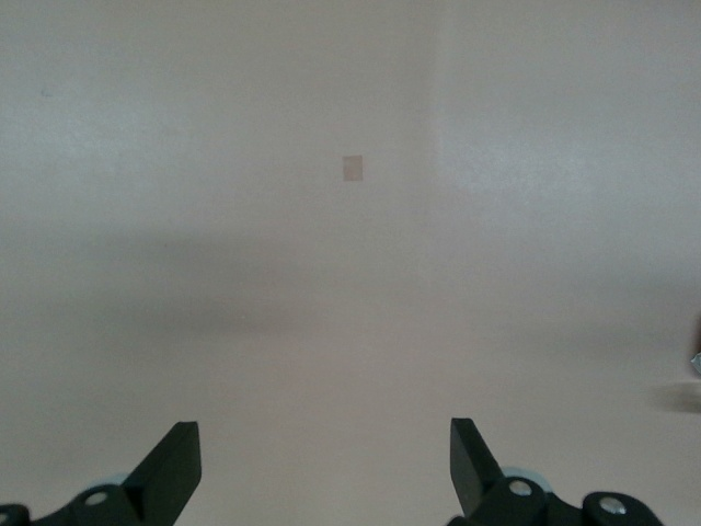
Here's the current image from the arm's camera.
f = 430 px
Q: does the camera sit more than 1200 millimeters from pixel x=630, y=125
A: Nope
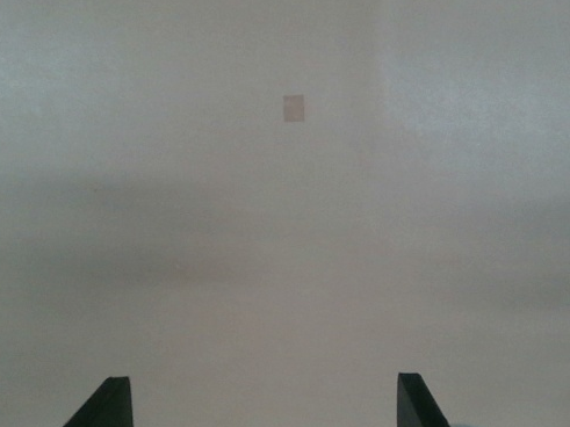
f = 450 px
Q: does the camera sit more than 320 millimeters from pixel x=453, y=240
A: Yep
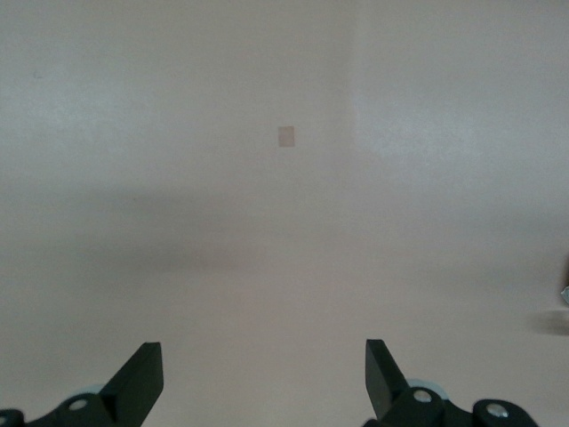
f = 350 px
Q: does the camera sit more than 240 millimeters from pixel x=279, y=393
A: Yep
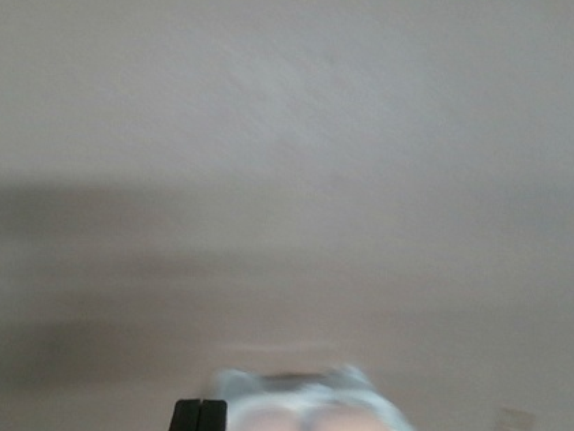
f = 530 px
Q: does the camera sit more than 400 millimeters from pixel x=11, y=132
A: Nope
